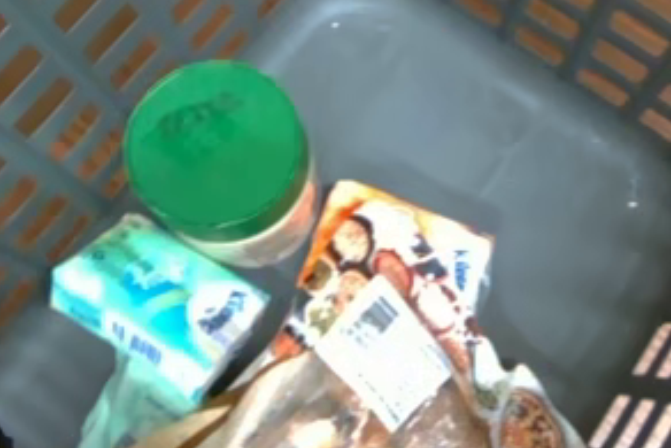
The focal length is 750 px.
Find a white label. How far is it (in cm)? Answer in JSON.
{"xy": [382, 352], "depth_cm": 29.1}
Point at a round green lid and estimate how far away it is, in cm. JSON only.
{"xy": [212, 134], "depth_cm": 27.7}
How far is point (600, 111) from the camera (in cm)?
36.1
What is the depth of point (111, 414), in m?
0.308
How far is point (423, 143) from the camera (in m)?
0.367
